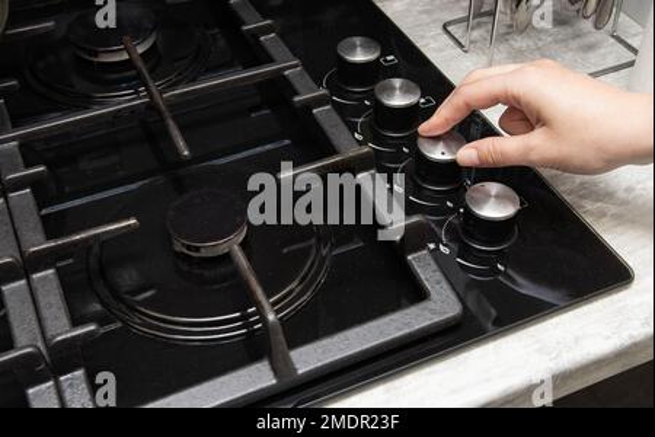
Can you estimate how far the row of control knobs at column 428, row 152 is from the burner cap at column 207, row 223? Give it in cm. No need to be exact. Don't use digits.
Seventeen centimetres.
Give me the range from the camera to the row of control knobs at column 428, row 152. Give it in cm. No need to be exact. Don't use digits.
Eighty-six centimetres.
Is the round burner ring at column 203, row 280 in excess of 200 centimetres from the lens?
No.
